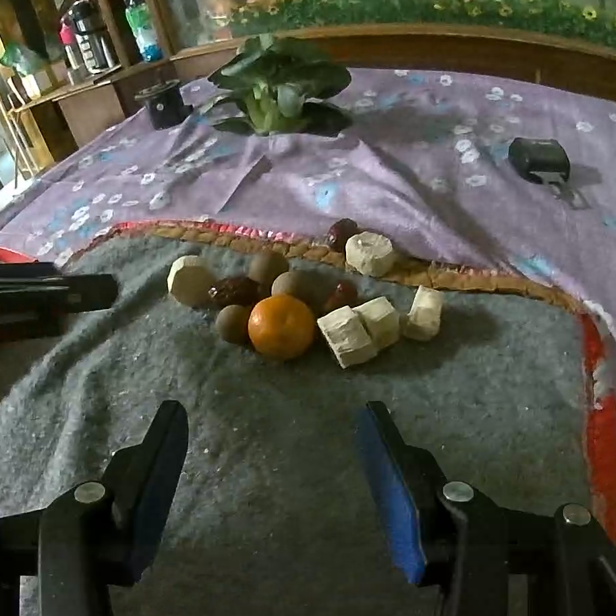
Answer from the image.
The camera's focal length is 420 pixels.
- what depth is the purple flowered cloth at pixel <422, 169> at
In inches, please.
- 13.0 in
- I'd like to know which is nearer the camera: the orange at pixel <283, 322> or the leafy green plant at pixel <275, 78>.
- The orange
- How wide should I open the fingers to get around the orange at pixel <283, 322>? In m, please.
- 0.034 m
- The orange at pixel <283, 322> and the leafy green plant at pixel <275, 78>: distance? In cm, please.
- 30.6 cm
